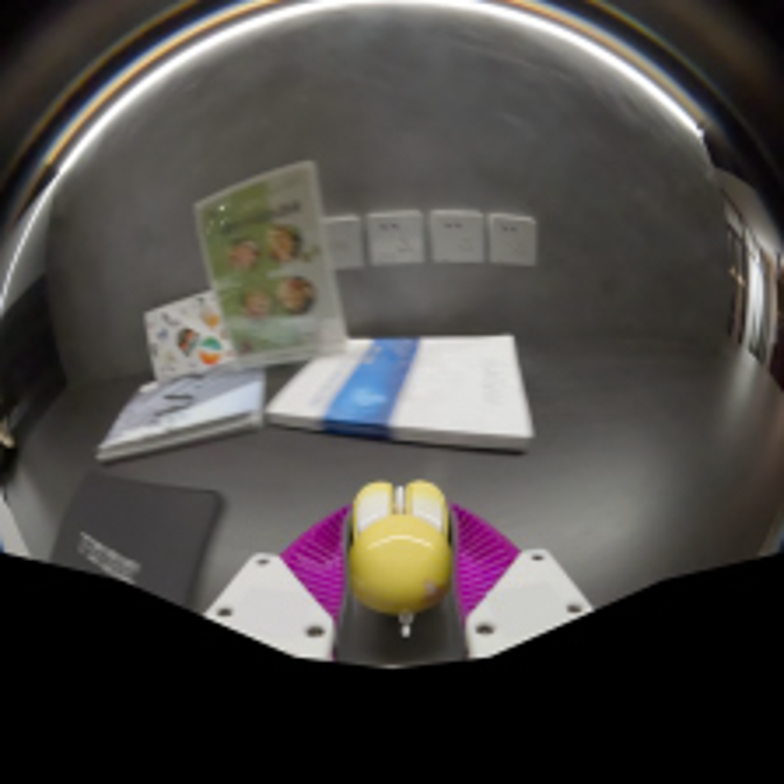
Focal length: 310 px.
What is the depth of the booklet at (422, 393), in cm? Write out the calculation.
Real size ≈ 30.2 cm
Edges: (281, 393), (523, 393)
Size in the image = 523 - 281 = 242 px
Depth = focal length · real size / size in the image = 310 · 30.2 / 242 = 38.7 cm
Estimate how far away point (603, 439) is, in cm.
29.3
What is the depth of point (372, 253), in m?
0.476
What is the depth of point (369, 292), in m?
0.512
